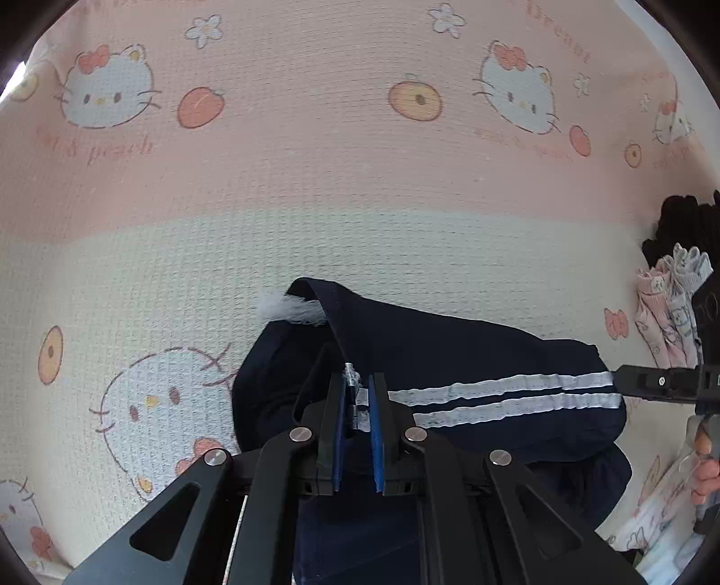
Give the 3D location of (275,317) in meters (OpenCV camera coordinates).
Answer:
(-0.045, 0.006, 0.152)

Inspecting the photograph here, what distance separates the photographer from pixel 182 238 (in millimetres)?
169

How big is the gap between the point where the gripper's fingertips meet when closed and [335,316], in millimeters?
35

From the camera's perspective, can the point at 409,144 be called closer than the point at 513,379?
No

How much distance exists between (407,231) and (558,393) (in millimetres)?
155

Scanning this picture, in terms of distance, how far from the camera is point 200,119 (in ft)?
0.75

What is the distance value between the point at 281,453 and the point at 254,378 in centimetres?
7.6

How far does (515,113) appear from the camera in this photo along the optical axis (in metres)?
0.27

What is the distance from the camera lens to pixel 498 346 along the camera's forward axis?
0.508ft

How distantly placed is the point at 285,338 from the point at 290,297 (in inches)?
0.97

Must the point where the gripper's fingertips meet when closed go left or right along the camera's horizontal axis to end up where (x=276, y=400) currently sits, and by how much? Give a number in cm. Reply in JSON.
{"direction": "left", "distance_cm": 4.1}

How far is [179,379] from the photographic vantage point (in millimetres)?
131

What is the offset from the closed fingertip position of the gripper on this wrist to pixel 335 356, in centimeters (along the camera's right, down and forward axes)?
(-1.0, -0.9, 1.1)

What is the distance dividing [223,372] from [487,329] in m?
0.16

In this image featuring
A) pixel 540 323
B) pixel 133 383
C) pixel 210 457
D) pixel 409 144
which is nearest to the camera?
pixel 210 457

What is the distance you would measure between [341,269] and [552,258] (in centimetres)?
18.4

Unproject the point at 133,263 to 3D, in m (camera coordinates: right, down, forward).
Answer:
(-0.168, -0.033, 0.158)

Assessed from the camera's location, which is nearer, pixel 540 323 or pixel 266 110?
pixel 540 323

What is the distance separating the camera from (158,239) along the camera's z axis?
16.7 cm

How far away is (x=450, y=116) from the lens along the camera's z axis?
255 millimetres

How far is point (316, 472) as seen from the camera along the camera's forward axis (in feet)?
0.22

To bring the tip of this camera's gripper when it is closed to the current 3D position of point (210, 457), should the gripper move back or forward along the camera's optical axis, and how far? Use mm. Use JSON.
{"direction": "back", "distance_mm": 68}

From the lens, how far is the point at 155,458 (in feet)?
0.36

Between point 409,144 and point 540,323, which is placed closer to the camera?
point 540,323

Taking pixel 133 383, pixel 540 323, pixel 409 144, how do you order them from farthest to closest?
pixel 409 144, pixel 540 323, pixel 133 383

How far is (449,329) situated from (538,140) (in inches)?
13.34

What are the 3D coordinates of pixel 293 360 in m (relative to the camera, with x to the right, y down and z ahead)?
(-0.034, 0.029, 0.144)
